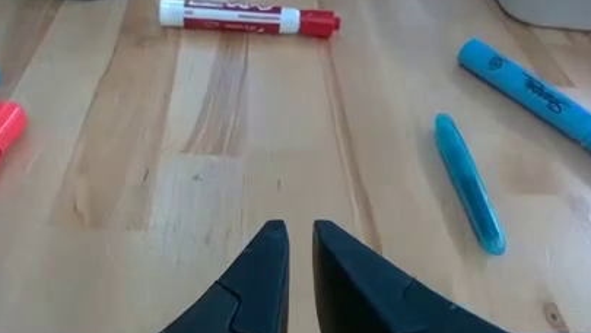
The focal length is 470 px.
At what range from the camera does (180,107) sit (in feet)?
0.87

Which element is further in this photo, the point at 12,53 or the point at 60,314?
the point at 12,53

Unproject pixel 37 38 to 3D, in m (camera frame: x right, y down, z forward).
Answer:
(-0.165, -0.082, 0.291)

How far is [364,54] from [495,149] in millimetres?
106

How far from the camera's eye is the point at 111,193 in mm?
216

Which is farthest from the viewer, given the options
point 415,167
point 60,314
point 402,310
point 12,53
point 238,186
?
point 12,53

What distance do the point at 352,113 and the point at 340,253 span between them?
0.20 m

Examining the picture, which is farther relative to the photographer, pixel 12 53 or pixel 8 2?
pixel 8 2

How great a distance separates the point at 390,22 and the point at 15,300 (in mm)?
302

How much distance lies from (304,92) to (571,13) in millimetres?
230

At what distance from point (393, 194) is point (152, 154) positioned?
122 millimetres

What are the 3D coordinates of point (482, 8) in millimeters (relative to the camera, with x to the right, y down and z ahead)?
(151, -129, 396)

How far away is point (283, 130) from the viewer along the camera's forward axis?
10.31 inches

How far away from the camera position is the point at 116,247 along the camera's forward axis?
0.20 metres

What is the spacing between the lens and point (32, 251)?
0.19 meters

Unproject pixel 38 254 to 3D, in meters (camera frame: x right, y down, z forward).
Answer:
(-0.106, 0.037, 0.189)

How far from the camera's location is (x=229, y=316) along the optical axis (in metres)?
0.06

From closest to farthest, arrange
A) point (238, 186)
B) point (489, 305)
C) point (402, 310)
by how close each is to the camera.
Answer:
1. point (402, 310)
2. point (489, 305)
3. point (238, 186)

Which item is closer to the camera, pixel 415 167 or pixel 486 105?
pixel 415 167

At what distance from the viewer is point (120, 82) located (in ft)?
0.89

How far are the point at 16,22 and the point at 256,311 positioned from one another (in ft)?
1.04

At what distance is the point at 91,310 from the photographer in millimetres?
177

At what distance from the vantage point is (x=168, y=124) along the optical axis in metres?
0.25
